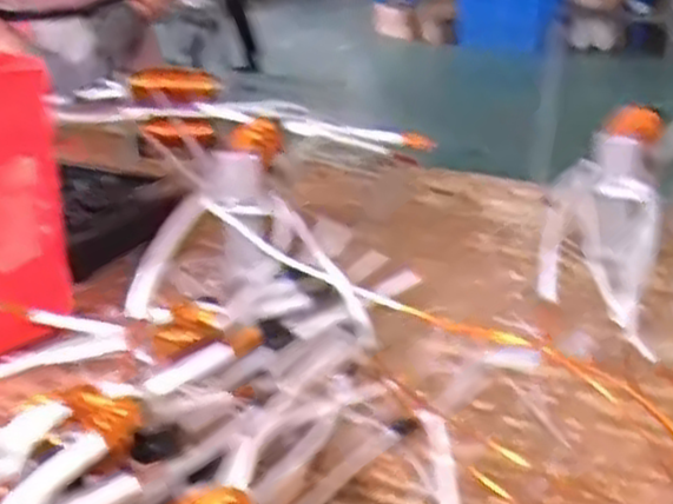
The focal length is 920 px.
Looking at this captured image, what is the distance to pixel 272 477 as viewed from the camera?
671 mm

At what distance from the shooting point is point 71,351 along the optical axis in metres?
0.835

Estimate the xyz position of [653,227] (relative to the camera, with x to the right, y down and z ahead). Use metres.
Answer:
(0.358, -0.027, 1.031)

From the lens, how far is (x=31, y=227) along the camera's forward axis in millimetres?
909

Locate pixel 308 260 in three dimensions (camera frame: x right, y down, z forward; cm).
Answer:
(-3.0, 0.9, 96.2)

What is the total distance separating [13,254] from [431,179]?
632 mm

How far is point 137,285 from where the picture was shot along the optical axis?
91.1cm

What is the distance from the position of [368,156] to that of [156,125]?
39.3 cm

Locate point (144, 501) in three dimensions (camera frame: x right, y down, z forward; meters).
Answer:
(-0.127, 0.165, 0.608)

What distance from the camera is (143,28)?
1.826 m

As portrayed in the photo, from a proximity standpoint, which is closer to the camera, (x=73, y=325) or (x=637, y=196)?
(x=73, y=325)

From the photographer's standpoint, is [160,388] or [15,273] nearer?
[160,388]

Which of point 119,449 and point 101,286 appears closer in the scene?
point 119,449

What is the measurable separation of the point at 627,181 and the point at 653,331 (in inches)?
8.34

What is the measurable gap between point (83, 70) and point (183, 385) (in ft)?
3.443

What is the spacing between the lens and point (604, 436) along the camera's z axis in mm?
780

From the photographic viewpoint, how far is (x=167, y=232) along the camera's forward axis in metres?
0.987

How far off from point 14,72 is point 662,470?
68.3 centimetres

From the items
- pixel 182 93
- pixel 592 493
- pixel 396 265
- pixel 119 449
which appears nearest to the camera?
pixel 119 449

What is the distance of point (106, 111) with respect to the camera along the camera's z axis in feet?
4.990

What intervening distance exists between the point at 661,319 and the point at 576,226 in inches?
5.54

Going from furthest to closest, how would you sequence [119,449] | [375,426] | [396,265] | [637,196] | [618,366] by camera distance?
[637,196] > [396,265] > [618,366] > [375,426] > [119,449]

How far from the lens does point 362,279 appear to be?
3.130 ft
